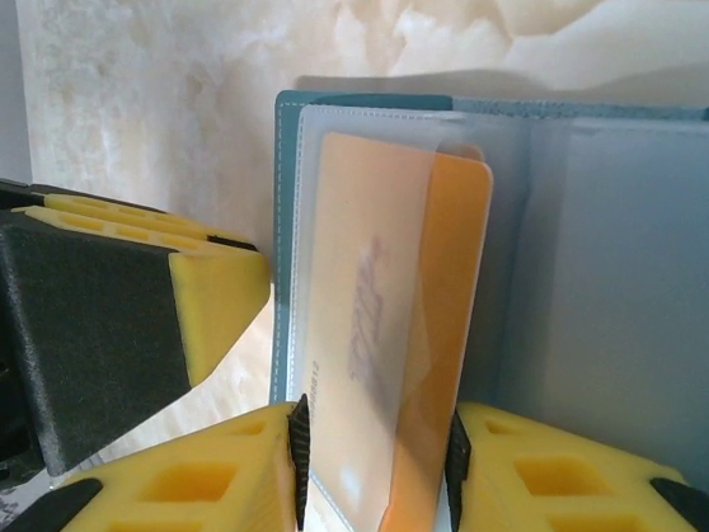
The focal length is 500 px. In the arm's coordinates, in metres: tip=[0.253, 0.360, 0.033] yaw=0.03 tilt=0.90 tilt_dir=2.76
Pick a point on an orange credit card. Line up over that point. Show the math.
Orange credit card: pixel (456, 309)
Going straight down, the gripper lands at: (382, 424)
Error right in the picture ~ 0.016 m
Error up in the picture ~ 0.026 m
Picture right, in the arm's axes = (cos(yaw), sin(yaw)) = (cos(0.03), sin(0.03)) = (1.000, 0.030)
Picture up, in the arm's axes = (-sin(yaw), cos(yaw)) = (-0.030, 1.000)
Move = error right * picture right + error up * picture up = 0.016 * (1.000, 0.030) + 0.026 * (-0.030, 1.000) = (0.015, 0.026) m
Goal = tip + move = (0.253, 0.360) + (0.015, 0.026) = (0.268, 0.386) m
Distance to move = sqrt(0.015**2 + 0.026**2) = 0.030 m
Lined up to begin with (within 0.02 m)? 0.030 >= 0.02, so no
